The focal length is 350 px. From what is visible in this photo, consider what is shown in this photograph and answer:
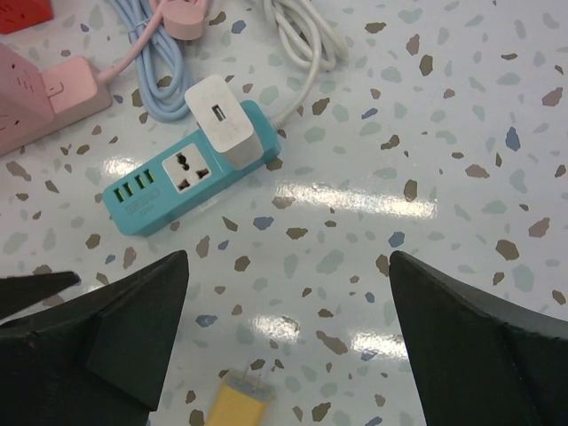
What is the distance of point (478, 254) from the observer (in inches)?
12.04

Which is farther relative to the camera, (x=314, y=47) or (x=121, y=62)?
(x=121, y=62)

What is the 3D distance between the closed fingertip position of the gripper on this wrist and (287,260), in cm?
16.9

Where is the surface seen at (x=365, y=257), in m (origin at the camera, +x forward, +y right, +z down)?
(0.312, 0.066, 0.035)

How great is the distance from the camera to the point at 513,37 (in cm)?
31.9

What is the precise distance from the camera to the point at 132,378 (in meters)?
0.099

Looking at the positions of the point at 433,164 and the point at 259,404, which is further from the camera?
the point at 433,164

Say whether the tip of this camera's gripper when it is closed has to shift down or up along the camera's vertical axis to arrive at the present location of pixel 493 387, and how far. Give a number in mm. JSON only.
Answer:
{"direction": "down", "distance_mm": 18}

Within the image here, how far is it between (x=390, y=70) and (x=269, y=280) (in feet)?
0.737

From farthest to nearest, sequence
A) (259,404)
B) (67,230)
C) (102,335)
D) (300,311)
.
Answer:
(67,230), (300,311), (259,404), (102,335)

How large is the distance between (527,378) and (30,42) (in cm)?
47.1

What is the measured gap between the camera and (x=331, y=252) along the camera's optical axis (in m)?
0.315

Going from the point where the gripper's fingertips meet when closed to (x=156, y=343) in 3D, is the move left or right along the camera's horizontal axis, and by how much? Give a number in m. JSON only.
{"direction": "left", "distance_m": 0.044}

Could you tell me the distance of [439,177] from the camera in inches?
12.34

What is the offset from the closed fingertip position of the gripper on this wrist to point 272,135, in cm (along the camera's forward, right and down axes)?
(14.8, -1.4, -8.8)

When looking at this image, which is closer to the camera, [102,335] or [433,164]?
[102,335]

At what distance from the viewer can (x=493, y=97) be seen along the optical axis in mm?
316

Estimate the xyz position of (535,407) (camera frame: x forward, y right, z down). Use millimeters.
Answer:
(64, 45, 35)

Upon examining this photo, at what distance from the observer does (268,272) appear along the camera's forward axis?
1.041ft

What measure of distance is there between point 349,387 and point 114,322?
0.265 m

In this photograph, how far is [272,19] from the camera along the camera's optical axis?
0.303 m

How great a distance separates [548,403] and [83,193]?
14.67 inches

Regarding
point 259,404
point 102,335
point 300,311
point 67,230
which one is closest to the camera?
point 102,335

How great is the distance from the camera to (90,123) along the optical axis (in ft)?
1.117

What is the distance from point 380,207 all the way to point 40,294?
0.871 feet

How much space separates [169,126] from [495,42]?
31.6 centimetres

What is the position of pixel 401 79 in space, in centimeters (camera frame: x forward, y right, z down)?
(32.3, 10.3, -12.9)
